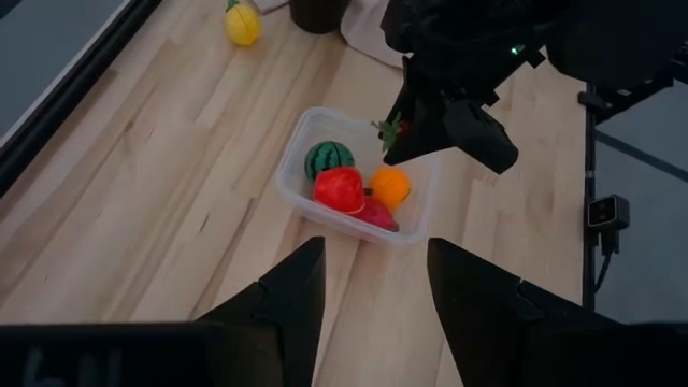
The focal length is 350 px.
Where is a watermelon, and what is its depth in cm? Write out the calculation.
Position in the image: (328, 156)
Edges: (304, 167), (348, 150)
Span in the image = sqrt((348 - 304)**2 + (167 - 150)**2) = 47 px
Actual span ~ 5.7 cm
Distance from the camera = focal length * actual span / span in the image = 350 * 5.7 / 47 = 42.4 cm
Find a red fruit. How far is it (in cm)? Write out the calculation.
Position in the image: (338, 188)
Edges: (313, 194), (363, 188)
Span in the image = sqrt((363 - 313)**2 + (194 - 188)**2) = 50 px
Actual span ~ 5.5 cm
Distance from the camera = focal length * actual span / span in the image = 350 * 5.5 / 50 = 38.5 cm
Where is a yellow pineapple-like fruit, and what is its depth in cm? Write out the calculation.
Position in the image: (242, 20)
Edges: (225, 23), (259, 23)
Span in the image = 259 - 225 = 34 px
Actual span ~ 4.8 cm
Distance from the camera = focal length * actual span / span in the image = 350 * 4.8 / 34 = 49.4 cm
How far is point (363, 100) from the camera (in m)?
0.528
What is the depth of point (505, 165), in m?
0.246
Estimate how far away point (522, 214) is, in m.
0.527
